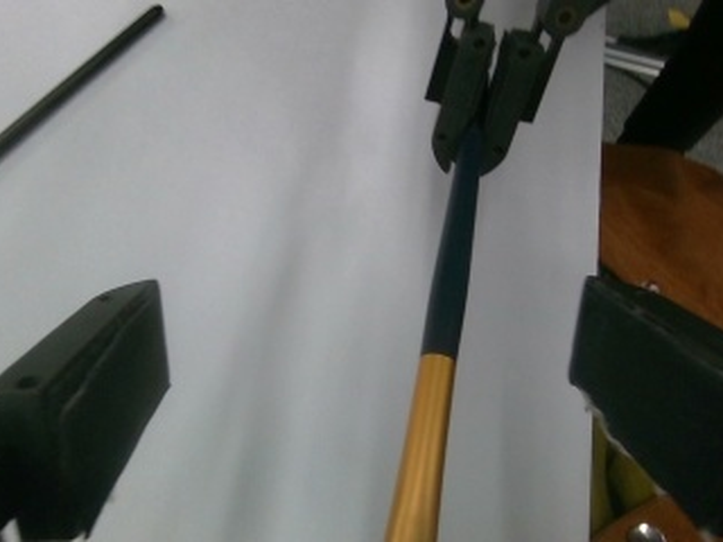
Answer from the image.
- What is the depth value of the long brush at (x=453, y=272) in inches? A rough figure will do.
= 5
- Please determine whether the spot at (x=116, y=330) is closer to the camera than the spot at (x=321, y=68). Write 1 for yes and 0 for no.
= 1
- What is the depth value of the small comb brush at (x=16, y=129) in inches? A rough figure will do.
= 7
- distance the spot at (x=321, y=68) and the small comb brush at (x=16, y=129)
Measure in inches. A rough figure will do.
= 5
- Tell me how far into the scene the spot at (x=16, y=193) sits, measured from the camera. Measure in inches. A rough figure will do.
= 7
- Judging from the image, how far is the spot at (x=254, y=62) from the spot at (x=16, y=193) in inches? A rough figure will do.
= 4
